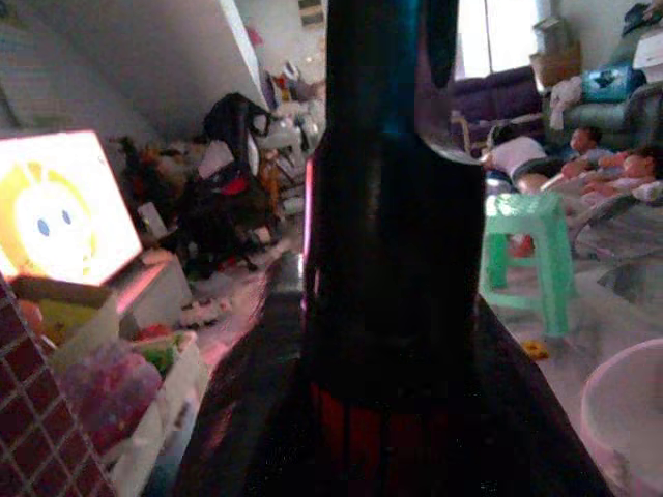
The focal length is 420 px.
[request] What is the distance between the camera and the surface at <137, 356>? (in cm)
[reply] 91.1 cm
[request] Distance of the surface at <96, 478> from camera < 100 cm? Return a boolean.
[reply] true
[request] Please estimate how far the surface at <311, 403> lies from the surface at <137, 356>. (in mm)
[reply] 966 mm
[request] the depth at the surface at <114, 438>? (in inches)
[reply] 31.9 in
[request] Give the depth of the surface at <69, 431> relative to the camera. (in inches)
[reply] 23.7 in
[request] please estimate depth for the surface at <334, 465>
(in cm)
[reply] 6.1 cm
